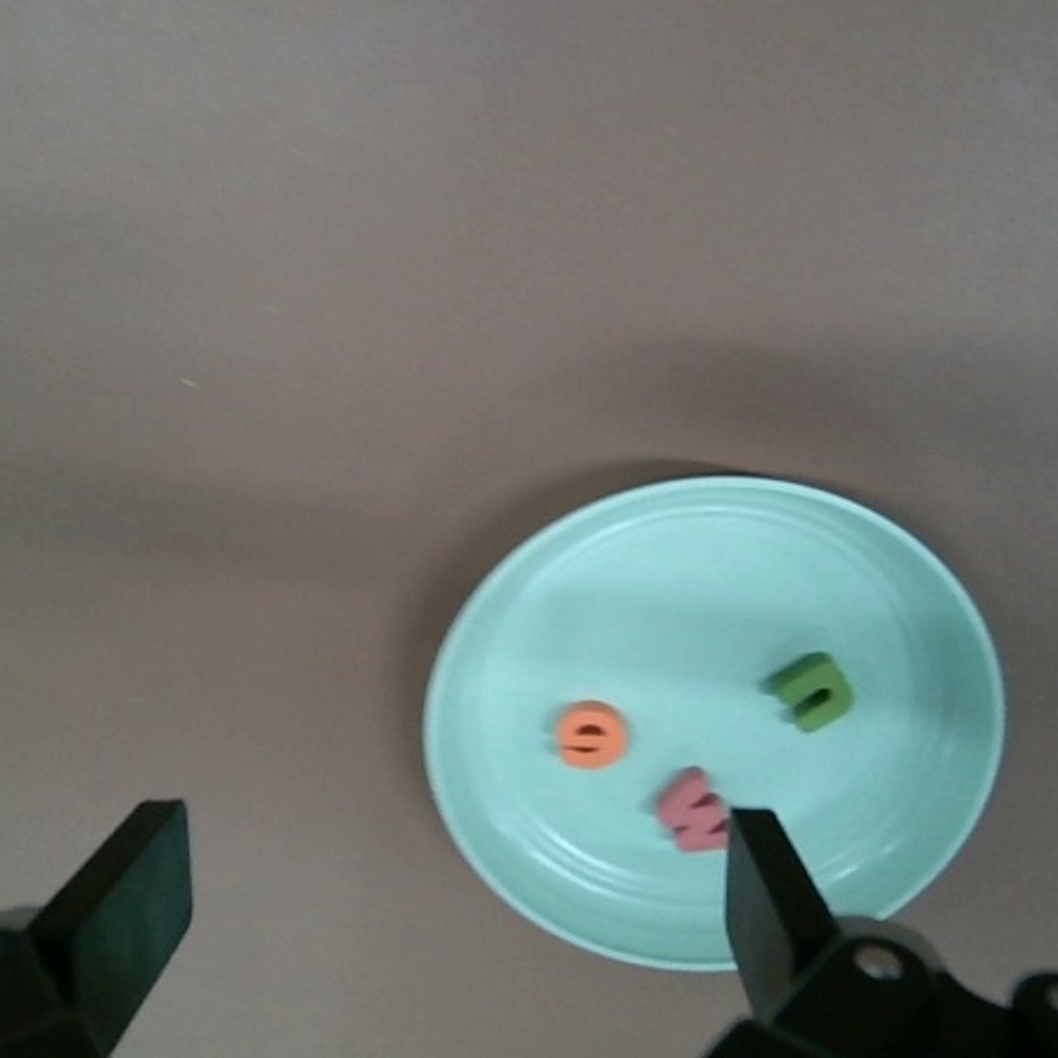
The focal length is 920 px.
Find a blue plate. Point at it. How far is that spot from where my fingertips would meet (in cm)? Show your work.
Where the fingertips would meet: at (466, 827), depth ≈ 16.4 cm
Blue plate: at (659, 602), depth ≈ 32.5 cm
Forward = object depth − fingertip depth = 32.5 − 16.4 = 16.1 cm
Right of the fingertips ≈ 5.8 cm
Down from the fingertips ≈ -2.1 cm
Straight-line distance = √(forward² + right² + down²) = √(16.1² + 5.8² + (-2.1)²) = 17.2 cm
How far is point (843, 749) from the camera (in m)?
0.34
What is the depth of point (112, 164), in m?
0.29
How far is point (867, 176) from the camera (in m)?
0.28
